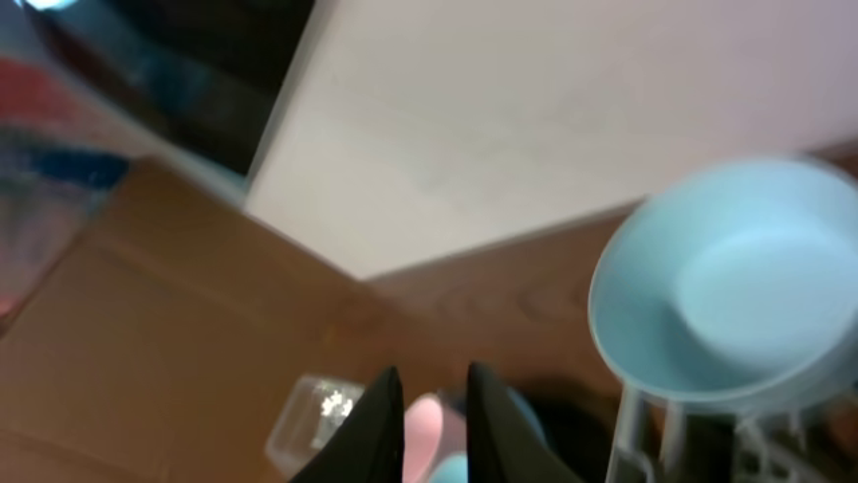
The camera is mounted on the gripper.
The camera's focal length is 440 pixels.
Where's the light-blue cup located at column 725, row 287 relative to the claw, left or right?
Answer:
Right for the light-blue cup located at column 725, row 287.
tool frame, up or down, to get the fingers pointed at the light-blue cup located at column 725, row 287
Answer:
Move the gripper down.
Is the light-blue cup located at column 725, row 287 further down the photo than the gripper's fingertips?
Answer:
No.
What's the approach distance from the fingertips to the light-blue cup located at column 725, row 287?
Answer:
About 0.122 m.
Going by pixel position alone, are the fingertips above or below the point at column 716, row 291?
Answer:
The fingertips appear below the point at column 716, row 291 in the image.
